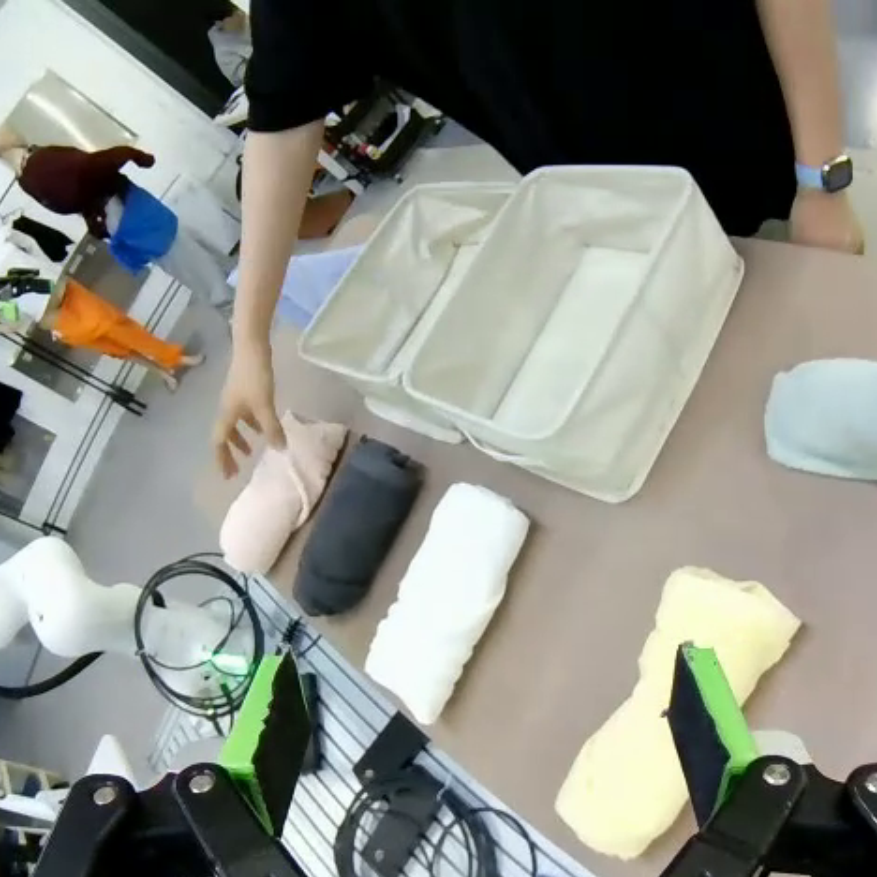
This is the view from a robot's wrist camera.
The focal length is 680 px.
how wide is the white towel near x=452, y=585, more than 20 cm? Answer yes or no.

no

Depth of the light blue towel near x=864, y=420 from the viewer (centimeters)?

The camera is 39.7 cm from the light blue towel near x=864, y=420.

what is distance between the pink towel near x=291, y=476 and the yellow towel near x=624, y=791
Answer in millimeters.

Straight line: 601 mm.

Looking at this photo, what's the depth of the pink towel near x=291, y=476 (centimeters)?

The camera is 86.9 cm from the pink towel near x=291, y=476.

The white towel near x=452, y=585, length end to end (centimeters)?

21.0 cm or so.

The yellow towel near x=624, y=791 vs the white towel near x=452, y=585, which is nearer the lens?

the yellow towel

